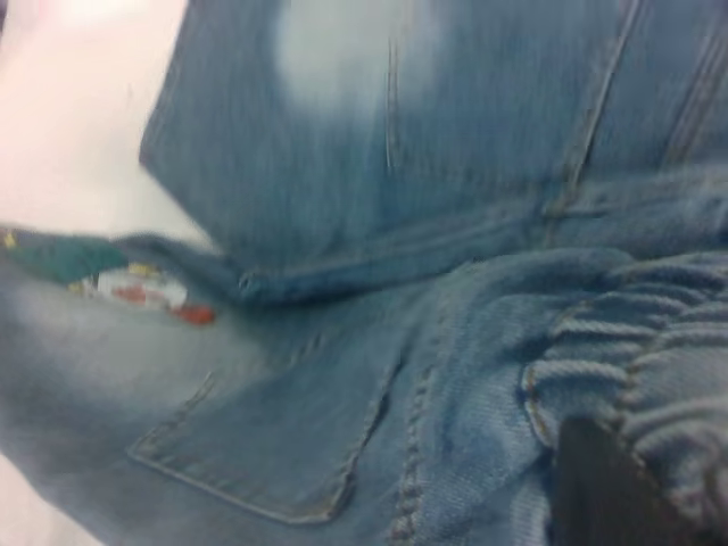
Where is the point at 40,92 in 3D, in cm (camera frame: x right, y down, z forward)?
(-32.3, -19.0, 71.1)

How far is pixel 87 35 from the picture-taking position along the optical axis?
65.3 cm

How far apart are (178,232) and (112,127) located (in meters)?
0.152

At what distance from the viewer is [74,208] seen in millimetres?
625

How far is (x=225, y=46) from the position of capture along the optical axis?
0.497 meters

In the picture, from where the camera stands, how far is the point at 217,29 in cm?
50.6

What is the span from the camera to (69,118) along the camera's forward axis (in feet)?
2.154

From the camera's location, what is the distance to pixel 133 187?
55.9cm

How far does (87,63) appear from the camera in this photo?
2.120 ft

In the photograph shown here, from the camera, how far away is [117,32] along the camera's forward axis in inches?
24.05

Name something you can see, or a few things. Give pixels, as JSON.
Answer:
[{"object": "waistband", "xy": [637, 340]}]

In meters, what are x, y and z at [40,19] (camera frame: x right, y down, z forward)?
(-0.334, -0.273, 0.735)
